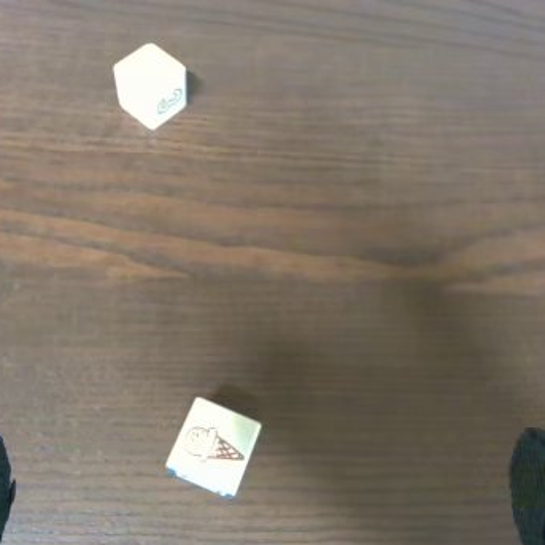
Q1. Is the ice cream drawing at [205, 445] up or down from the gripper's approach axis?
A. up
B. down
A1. B

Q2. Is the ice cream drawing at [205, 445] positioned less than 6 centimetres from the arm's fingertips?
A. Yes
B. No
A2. B

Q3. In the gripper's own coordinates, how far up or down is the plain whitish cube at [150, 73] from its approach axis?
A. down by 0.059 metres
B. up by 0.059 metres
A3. B

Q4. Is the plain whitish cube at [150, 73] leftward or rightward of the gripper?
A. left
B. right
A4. A

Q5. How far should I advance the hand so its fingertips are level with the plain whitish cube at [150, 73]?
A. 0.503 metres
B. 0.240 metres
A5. B

